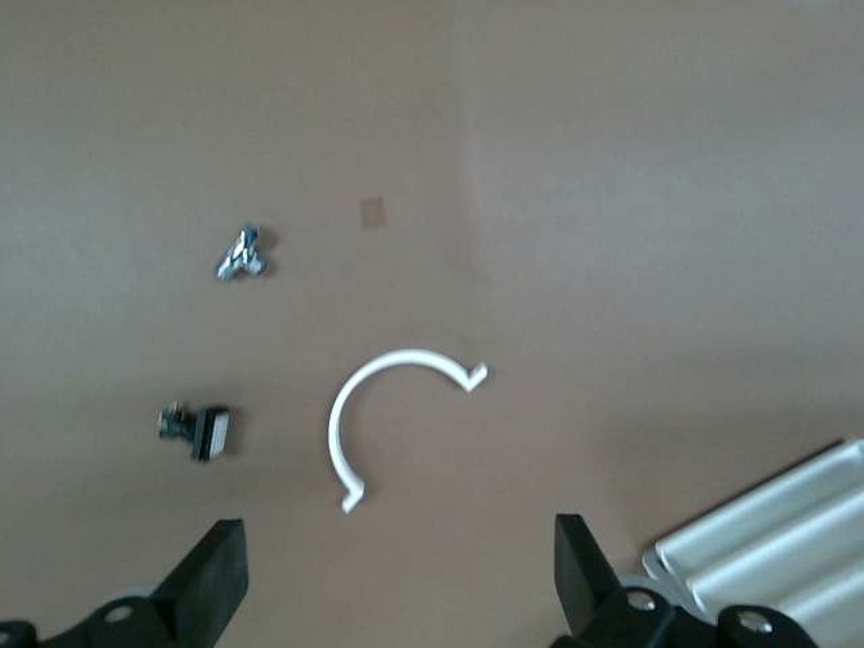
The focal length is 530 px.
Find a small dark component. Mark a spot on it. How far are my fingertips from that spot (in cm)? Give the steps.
Where the fingertips would meet: pixel (403, 527), depth ≈ 16.4 cm
Small dark component: pixel (205, 428), depth ≈ 49.2 cm
Ahead = object depth - fingertip depth = 49.2 - 16.4 = 32.8 cm
Right of the fingertips ≈ -20.7 cm
Down from the fingertips ≈ 3.1 cm
Distance = √(ahead² + right² + down²) = √(32.8² + (-20.7)² + 3.1²) = 38.9 cm
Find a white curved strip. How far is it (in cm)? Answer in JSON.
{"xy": [466, 378], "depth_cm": 51.8}
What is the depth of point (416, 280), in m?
0.527
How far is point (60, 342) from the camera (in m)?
0.510
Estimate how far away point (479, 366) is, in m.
0.525
